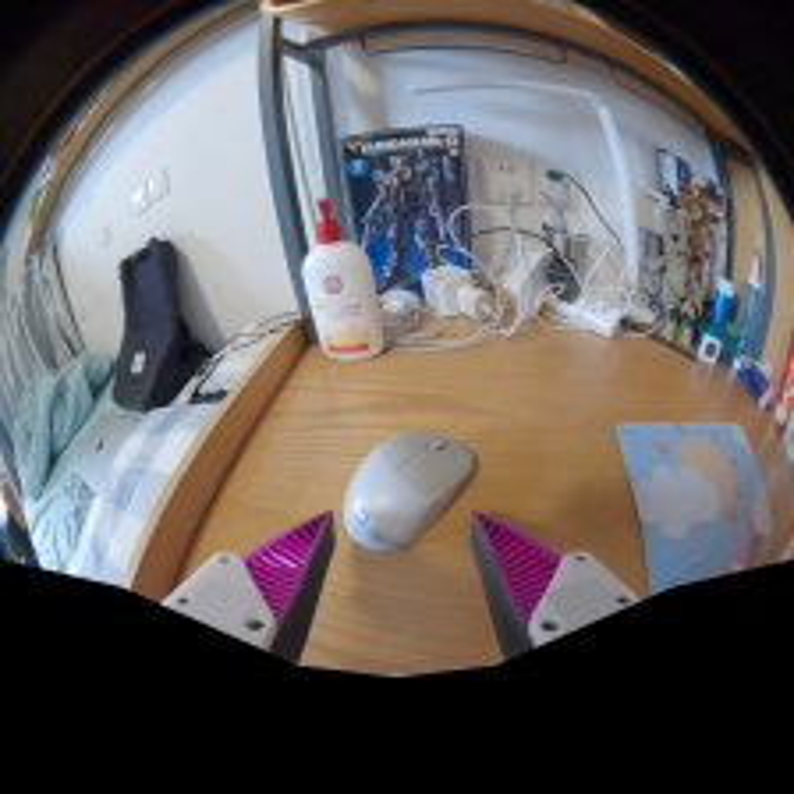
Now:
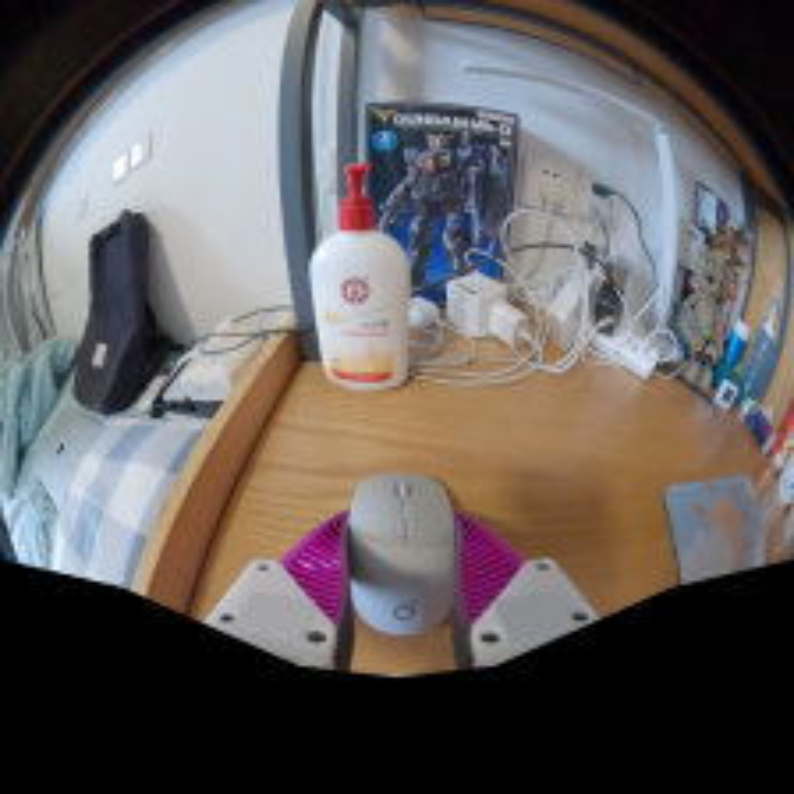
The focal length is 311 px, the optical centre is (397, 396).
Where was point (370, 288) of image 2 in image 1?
[342, 282]
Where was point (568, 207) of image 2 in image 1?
[527, 196]
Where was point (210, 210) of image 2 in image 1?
[230, 235]
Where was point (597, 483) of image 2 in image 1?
[538, 416]
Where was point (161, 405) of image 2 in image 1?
[197, 398]
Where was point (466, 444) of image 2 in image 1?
[424, 390]
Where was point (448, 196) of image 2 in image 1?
[414, 205]
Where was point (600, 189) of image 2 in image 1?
[554, 174]
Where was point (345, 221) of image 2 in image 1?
[320, 236]
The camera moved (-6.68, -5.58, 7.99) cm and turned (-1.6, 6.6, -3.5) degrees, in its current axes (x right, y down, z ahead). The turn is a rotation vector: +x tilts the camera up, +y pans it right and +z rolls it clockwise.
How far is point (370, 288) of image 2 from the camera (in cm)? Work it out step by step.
Same point in image 1: (342, 282)
Lens distortion: small
With the camera's turn undone = (342, 282) rotated by (1.6, -6.6, 3.5) degrees = (311, 264)
Shift in x = 311 − 370 = -59 px
Pixels from centre = 311 − 397 = -86 px
Depth = (focal length × move right − pixels from centre × move ahead) / shift = (311 × (-6.68) − (-86) × 7.99) / (-59) = (-2077.48 − (-687.14)) / (-59) = -1390.34 / (-59) = 23.6 cm
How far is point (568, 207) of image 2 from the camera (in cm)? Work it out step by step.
Same point in image 1: (527, 196)
Lens distortion: too large to triangulate
Depth ≈ 35.6 cm
